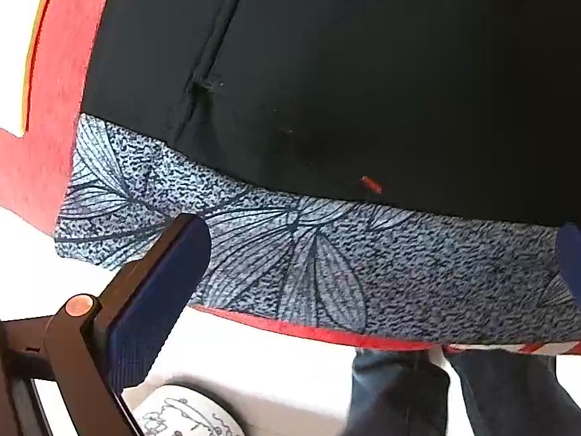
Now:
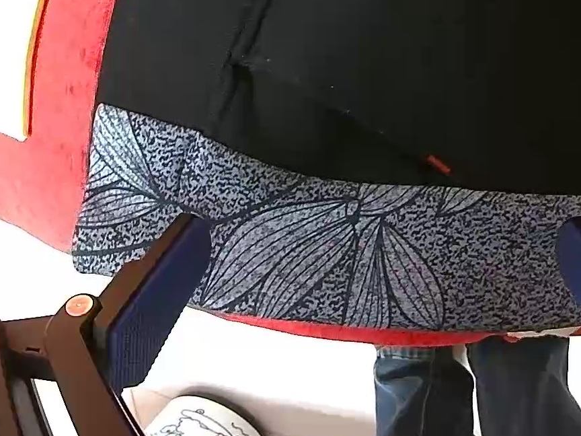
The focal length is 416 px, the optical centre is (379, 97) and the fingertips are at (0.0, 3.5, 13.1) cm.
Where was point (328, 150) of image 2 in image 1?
[275, 164]
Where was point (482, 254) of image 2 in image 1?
[407, 269]
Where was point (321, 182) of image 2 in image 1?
[266, 193]
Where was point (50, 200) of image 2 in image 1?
[42, 191]
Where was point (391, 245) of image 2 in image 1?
[323, 253]
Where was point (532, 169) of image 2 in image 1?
[463, 194]
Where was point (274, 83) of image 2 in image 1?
[228, 103]
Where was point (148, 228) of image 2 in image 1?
[118, 222]
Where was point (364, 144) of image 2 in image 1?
[306, 162]
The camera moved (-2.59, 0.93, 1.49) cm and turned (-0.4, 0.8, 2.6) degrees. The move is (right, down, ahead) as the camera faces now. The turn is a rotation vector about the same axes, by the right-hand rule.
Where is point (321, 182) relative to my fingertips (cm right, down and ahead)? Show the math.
Same point in image 1: (266, 193)
Lens distortion: small
With the camera's turn undone = (266, 193) rotated by (0.4, -0.8, -2.6) degrees = (264, 195)
Parallax in x = 264 - 321 = -57 px
Pixels from centre = 264 - 379 = -115 px
Depth = (focal length × move right - pixels from centre × move ahead) / parallax = (416 × (-2.59) - (-115) × 1.49) / (-57) = (-1077.44 - (-171.35)) / (-57) = -906.09 / (-57) = 15.9 cm
Right of the camera = (x - centre x) × depth / focal length = (321 - 379) × 15.9 / 416 = -2.2 cm
Down from the camera = (y - centre y) × depth / focal length = (182 - 97) × 15.9 / 416 = 3.2 cm
From the fingertips = (right, down, depth) - fingertips = (-2.2, 3.2, 15.9) - (0.0, 3.5, 13.1) = (-2.2, -0.3, 2.8) cm
Would the fingertips close on that exact spot? no
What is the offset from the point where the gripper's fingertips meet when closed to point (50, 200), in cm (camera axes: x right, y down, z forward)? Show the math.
Same point in image 1: (42, 191)
Lens distortion: too large to triangulate
Depth ≈ 18.8 cm
Right of the camera ≈ -20.0 cm
Down from the camera ≈ 6.2 cm
From the fingertips = (right, down, depth) - fingertips = (-20.0, 6.2, 18.8) - (0.0, 3.5, 13.1) = (-20.0, 2.7, 5.7) cm
Would the fingertips close on that exact spot? no
